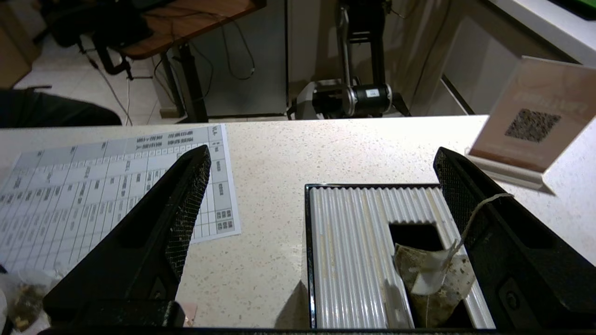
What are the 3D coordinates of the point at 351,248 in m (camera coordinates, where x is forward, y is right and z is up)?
(0.176, 0.031, -0.044)

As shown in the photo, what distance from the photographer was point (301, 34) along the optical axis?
164.6 cm

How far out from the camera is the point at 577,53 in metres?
0.73

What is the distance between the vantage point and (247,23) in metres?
1.56

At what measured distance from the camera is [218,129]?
48.4cm

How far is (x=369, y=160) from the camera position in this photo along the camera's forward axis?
43.7 centimetres

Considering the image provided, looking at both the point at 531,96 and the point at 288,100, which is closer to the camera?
the point at 531,96

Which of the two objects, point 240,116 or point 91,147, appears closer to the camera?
point 91,147

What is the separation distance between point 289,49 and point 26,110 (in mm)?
1236

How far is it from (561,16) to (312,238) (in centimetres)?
103.8

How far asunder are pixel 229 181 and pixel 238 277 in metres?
0.14

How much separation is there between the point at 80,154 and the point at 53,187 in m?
0.06

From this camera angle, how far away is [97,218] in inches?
14.43

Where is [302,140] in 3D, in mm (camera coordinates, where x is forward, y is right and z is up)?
(462, 6, 48)

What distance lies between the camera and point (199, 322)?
0.29 metres

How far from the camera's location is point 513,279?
0.08 meters

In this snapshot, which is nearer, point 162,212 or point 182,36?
point 162,212

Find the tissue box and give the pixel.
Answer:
(353,251)
